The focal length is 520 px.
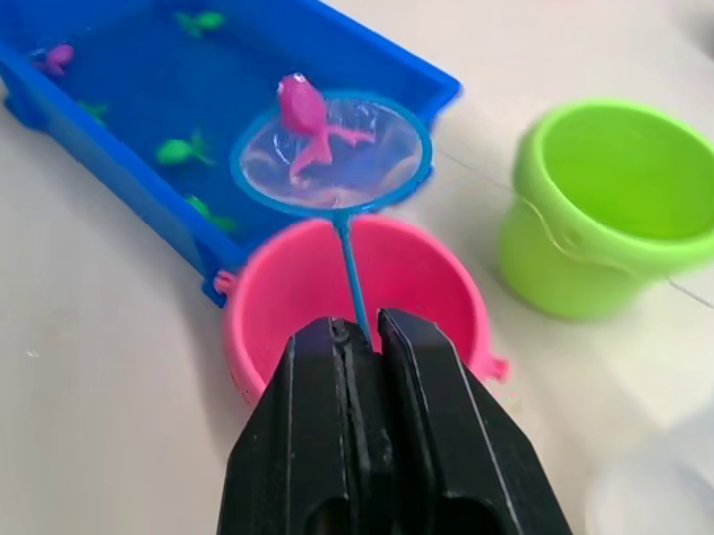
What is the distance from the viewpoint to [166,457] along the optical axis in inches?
10.05

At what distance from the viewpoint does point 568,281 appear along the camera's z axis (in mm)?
300

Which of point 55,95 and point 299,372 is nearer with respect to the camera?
point 299,372

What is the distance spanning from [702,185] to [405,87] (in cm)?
19.2

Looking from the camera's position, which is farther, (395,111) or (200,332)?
(200,332)

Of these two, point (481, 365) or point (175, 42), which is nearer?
point (481, 365)

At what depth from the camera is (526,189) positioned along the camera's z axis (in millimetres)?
277

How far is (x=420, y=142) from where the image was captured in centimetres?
19.6

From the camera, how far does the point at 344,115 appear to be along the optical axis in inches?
8.10

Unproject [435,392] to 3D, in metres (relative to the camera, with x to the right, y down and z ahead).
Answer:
(0.010, 0.016, 0.065)

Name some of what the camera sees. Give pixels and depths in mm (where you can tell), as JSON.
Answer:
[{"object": "magenta-pink toy fish", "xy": [303, 110], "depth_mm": 198}, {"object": "hot pink plastic bucket", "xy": [306, 301]}]

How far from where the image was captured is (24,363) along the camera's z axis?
0.28 meters

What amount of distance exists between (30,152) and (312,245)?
0.823ft

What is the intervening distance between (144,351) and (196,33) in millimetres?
284

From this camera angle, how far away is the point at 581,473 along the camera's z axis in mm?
273

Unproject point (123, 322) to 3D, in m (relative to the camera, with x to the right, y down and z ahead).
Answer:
(-0.137, 0.032, 0.295)

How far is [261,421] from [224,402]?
226mm

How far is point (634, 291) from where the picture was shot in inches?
11.49
